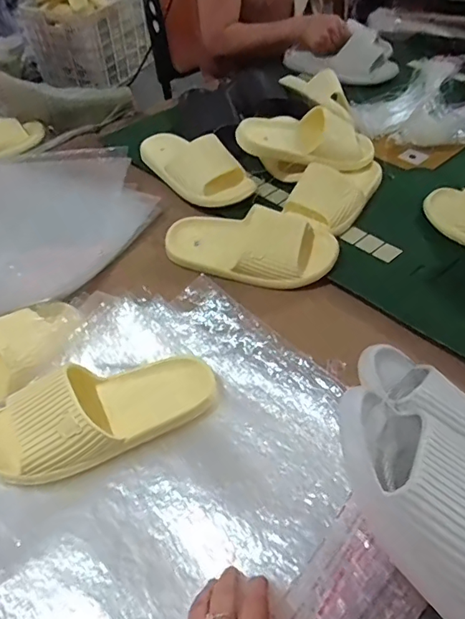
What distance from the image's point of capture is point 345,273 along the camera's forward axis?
2.290ft

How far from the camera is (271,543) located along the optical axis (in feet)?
1.418

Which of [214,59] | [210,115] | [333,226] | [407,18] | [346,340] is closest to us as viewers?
[346,340]

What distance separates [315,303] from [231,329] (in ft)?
0.460

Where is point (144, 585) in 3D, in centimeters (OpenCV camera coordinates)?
(-7.5, 23.5, 41.5)

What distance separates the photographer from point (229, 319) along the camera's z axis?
0.606m

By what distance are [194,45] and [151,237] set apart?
2.939 ft

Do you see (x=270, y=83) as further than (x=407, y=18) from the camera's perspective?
No

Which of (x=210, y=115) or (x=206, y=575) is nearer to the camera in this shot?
(x=206, y=575)

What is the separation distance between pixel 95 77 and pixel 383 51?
6.185 ft

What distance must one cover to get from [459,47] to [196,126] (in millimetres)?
853

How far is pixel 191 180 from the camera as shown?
2.721ft

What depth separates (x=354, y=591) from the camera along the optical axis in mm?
409

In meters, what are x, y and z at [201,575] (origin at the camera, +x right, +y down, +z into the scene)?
(-0.027, 0.229, 0.419)

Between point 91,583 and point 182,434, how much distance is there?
155 mm

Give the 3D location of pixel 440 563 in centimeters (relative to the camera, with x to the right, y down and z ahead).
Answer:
(12.6, 15.4, 29.5)

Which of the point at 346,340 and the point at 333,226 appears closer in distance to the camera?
the point at 346,340

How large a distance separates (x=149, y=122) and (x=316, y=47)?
1.523 ft

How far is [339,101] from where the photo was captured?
89.8 centimetres

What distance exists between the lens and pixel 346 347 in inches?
26.54

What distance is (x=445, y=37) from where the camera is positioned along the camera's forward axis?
1353mm

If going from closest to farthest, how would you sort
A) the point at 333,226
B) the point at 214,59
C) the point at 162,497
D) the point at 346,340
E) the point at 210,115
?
the point at 162,497, the point at 346,340, the point at 333,226, the point at 210,115, the point at 214,59

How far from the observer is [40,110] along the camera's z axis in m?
1.061
